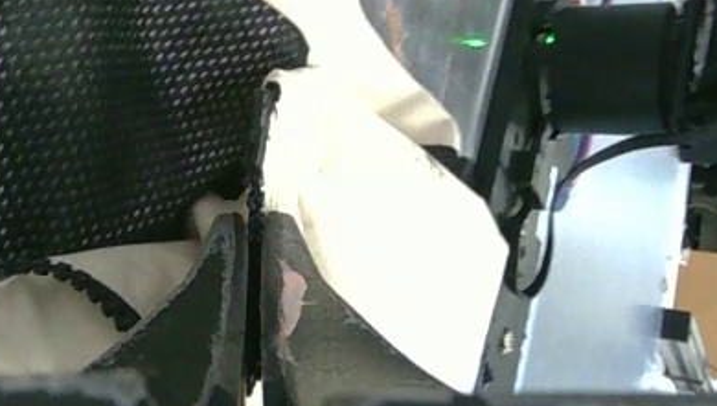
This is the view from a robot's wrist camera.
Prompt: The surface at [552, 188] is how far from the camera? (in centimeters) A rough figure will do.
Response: Looks like 44 cm.

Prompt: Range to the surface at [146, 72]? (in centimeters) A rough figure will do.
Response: About 16 cm.

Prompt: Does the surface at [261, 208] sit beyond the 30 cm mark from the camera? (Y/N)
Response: N

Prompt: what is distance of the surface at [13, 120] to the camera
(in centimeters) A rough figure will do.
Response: The camera is 14 cm from the surface at [13, 120].

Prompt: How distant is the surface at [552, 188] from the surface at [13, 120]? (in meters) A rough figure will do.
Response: Around 0.34 m, point to point.

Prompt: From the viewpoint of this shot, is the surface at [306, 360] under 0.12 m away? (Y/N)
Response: Y

